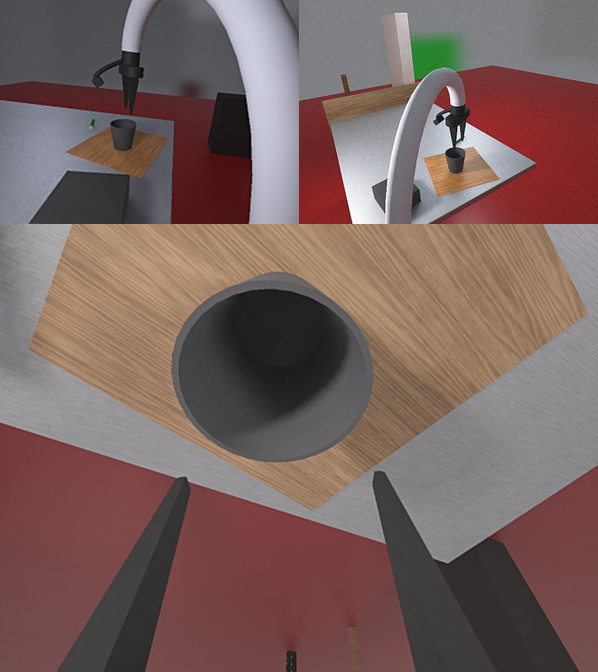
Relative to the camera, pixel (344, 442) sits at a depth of 27.9 cm.
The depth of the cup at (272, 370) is 22.3 cm.
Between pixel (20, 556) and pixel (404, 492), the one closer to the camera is pixel (404, 492).
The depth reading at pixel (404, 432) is 27.2 cm.
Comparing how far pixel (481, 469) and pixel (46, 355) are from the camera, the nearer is pixel (46, 355).
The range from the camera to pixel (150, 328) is 21.2 cm.
